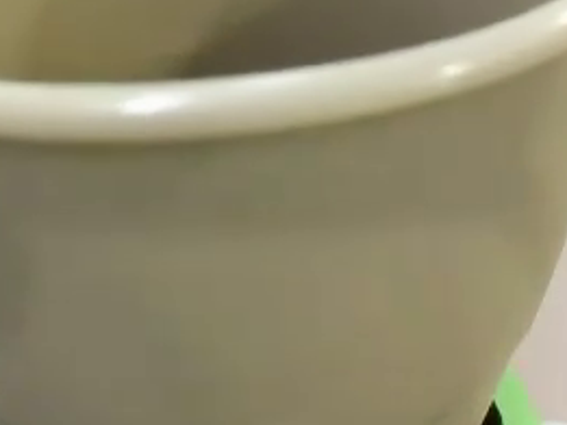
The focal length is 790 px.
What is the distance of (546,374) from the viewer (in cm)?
21.5

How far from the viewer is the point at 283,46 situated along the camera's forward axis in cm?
12.2

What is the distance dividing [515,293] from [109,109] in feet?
0.139

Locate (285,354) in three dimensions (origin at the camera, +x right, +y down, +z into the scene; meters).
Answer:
(0.000, 0.011, 0.061)

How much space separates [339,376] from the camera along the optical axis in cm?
6.5

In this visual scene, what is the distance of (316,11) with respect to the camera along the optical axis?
0.117 metres

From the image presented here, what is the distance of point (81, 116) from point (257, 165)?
0.038 feet

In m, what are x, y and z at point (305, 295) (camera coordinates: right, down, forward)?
(0.002, 0.006, 0.057)

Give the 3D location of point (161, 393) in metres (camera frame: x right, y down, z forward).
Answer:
(-0.010, 0.015, 0.063)

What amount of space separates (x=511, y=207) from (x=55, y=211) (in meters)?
0.034

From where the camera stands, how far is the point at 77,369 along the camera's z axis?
6.3 centimetres

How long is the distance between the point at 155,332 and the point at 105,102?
1.9 centimetres

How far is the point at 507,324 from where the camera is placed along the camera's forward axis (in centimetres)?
7.4

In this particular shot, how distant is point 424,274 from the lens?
6.0 centimetres

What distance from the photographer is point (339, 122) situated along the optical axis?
4.9cm

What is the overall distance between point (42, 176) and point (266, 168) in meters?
0.015

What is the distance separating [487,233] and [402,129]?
1.5cm

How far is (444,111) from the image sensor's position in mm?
51
